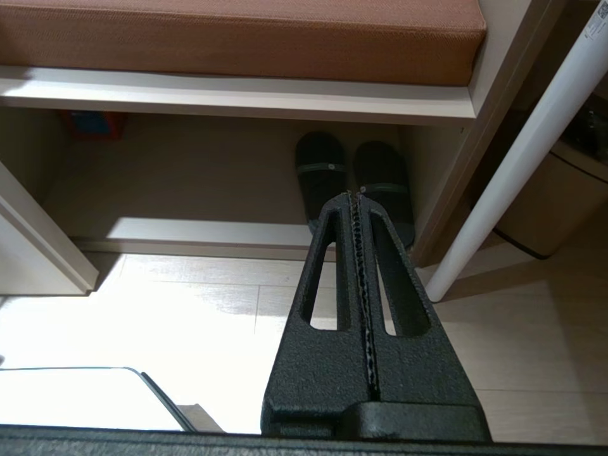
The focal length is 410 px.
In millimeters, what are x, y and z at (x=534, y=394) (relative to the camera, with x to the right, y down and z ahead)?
(434, 314, 755)

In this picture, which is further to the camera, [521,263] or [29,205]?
[521,263]

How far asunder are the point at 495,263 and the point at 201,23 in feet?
2.454

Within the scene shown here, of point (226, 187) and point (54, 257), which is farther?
point (226, 187)

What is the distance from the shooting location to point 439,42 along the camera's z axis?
0.501 metres

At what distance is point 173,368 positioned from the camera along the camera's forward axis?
0.769 meters

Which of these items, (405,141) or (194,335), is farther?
(405,141)

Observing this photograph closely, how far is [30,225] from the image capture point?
2.076ft

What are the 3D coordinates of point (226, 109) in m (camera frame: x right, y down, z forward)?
(-0.102, -0.155, 0.537)

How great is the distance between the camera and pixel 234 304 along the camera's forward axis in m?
0.834

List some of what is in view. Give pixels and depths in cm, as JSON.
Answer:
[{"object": "floor", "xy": [539, 355], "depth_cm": 79.2}, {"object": "slippers", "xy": [381, 169], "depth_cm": 89.1}]

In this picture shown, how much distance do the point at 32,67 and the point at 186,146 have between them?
0.409 meters

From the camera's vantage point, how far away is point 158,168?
0.922m

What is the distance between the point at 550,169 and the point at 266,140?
23.42 inches

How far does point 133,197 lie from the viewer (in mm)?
885

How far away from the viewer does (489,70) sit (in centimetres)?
48.7

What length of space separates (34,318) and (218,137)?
0.537m

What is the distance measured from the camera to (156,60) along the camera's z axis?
53.7 centimetres
